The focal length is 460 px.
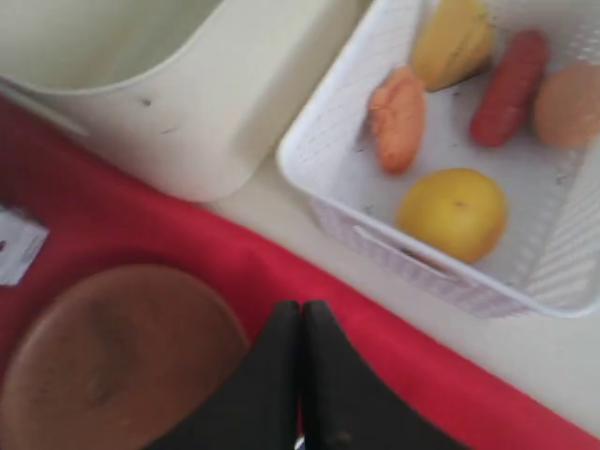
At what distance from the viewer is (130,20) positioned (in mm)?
362

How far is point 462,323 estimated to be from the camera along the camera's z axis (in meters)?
0.27

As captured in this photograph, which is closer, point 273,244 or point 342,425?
point 342,425

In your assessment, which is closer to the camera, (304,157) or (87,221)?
(304,157)

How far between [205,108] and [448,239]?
5.39 inches

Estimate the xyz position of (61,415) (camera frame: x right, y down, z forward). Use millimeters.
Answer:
(-133, 117, 261)

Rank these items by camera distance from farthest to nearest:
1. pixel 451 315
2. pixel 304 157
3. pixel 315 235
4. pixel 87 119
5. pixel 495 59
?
pixel 495 59
pixel 315 235
pixel 451 315
pixel 304 157
pixel 87 119

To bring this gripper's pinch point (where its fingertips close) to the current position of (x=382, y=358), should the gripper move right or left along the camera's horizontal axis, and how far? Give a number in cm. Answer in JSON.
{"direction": "right", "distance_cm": 4.7}

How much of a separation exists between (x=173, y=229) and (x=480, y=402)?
20.0 centimetres

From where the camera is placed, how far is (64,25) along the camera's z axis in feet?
1.04

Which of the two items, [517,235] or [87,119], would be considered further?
[517,235]

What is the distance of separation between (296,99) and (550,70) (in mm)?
175

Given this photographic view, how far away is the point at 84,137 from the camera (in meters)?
0.24

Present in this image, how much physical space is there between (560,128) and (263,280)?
0.639 ft

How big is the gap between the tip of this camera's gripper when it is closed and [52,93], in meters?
0.14

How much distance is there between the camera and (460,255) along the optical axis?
23.9 centimetres

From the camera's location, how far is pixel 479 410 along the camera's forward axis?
24.2 centimetres

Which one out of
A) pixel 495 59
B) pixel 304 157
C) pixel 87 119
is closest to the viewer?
pixel 87 119

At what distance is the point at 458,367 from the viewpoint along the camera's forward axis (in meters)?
0.25

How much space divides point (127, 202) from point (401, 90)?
0.19m

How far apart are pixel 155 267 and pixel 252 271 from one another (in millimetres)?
60

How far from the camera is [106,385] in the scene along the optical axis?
266 mm

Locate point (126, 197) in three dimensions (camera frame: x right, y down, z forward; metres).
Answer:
(-0.112, -0.006, 0.303)

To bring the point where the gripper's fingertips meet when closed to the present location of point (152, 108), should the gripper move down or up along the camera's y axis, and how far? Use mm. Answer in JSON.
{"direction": "up", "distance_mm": 73}

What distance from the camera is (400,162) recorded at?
0.949ft

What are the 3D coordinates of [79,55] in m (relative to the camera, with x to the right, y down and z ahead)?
(-0.158, -0.109, 0.337)

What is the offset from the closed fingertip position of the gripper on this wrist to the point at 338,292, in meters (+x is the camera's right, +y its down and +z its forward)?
(0.024, 0.017, 0.146)
